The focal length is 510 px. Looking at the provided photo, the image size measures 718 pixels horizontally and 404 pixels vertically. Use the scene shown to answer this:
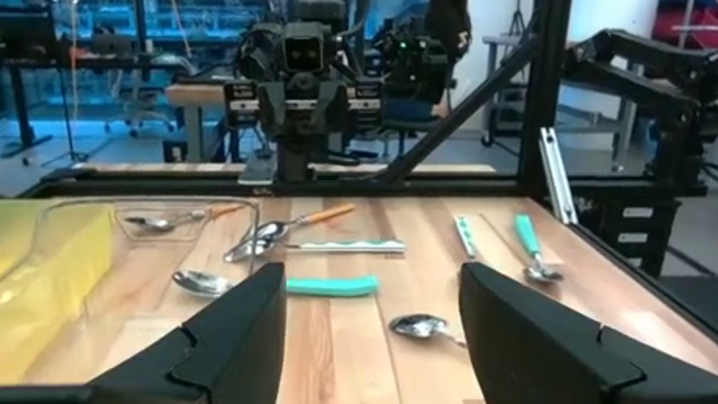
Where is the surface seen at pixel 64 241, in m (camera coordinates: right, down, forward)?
(-0.248, 0.034, 0.409)

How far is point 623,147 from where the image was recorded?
13.389 feet

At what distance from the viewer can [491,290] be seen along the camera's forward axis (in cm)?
9.1

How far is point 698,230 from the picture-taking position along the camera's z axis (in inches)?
119.58

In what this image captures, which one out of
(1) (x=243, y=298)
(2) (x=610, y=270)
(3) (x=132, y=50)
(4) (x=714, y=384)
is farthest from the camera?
(3) (x=132, y=50)

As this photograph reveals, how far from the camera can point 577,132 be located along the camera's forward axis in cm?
411.2

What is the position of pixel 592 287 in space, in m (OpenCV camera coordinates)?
(0.228, 0.084, 0.515)

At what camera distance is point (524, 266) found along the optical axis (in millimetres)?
550

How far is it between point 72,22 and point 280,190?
11.548 ft

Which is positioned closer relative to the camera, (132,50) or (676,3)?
(132,50)

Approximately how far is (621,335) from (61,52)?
4.161 meters

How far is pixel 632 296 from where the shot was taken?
19.72 inches

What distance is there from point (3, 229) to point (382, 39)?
2.174 metres

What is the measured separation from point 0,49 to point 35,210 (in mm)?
3779

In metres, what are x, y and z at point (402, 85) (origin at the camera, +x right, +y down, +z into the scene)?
(0.192, -0.525, 2.298)

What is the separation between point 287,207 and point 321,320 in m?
0.287

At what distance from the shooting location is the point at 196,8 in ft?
12.124

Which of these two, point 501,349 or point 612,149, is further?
point 612,149

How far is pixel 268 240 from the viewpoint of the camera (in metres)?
0.579

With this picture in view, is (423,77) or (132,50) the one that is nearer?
(423,77)

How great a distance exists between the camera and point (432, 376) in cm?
37.3

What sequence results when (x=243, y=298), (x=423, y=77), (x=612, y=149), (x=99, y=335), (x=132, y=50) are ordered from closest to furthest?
(x=243, y=298)
(x=99, y=335)
(x=423, y=77)
(x=132, y=50)
(x=612, y=149)

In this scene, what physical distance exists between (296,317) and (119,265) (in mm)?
211
